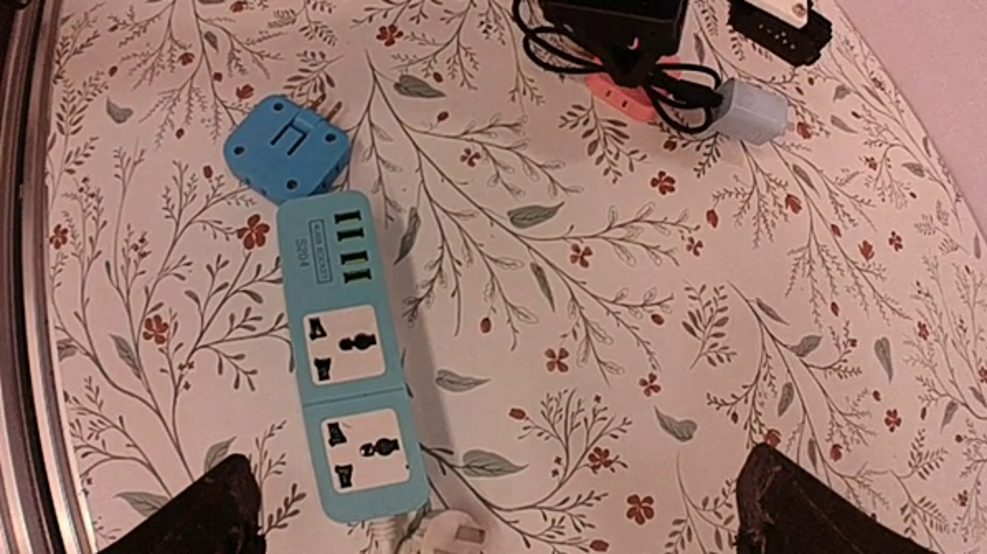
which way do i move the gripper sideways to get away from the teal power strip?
right
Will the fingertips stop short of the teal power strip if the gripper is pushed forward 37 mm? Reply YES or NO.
YES
